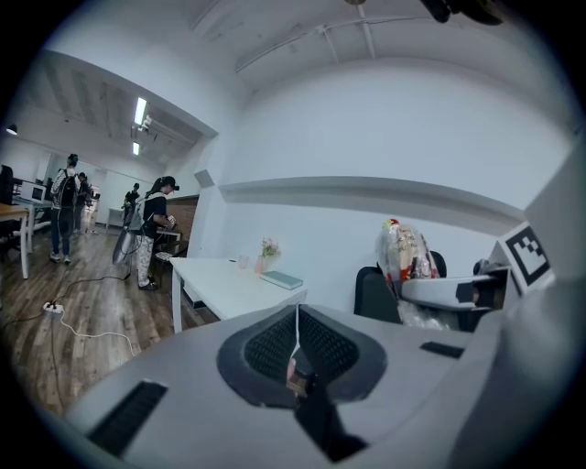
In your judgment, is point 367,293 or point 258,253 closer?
point 367,293

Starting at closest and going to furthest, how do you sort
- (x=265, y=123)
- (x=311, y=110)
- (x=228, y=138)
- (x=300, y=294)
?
(x=300, y=294)
(x=311, y=110)
(x=265, y=123)
(x=228, y=138)

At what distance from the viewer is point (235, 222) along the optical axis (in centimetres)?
139.1

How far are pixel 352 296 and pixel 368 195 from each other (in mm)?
644

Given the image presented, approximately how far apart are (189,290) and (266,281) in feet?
4.44

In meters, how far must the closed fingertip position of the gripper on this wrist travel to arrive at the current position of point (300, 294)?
0.78

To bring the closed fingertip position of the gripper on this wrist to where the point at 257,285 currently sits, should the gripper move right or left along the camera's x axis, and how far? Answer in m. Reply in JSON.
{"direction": "left", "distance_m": 0.221}

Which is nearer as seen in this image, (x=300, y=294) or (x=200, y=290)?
(x=200, y=290)

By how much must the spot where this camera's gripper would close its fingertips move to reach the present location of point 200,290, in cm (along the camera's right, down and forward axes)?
(-42.8, 20.4, 42.4)

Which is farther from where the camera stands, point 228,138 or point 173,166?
point 173,166

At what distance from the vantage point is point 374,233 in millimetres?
759

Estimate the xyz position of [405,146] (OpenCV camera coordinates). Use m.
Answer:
(0.644, -0.510, 0.586)

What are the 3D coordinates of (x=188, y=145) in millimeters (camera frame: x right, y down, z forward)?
(-2719, -2308, 2682)

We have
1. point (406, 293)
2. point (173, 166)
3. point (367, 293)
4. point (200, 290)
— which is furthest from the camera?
point (173, 166)

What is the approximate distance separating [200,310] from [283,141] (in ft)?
6.61

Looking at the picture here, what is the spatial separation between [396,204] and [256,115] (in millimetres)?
1750

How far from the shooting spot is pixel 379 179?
0.66 meters

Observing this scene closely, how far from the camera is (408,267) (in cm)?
13.9

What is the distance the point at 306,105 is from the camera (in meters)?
0.99

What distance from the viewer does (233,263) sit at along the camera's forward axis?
111.2 centimetres

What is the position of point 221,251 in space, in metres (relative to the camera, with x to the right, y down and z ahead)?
(-0.826, 0.196, 1.465)

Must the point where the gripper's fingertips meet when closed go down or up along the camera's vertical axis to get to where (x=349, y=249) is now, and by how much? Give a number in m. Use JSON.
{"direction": "down", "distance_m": 0.042}

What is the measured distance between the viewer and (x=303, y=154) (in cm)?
90.4

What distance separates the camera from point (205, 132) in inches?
52.22

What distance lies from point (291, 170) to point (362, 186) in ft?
1.61

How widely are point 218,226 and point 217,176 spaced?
0.59 metres

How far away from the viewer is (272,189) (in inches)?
47.22
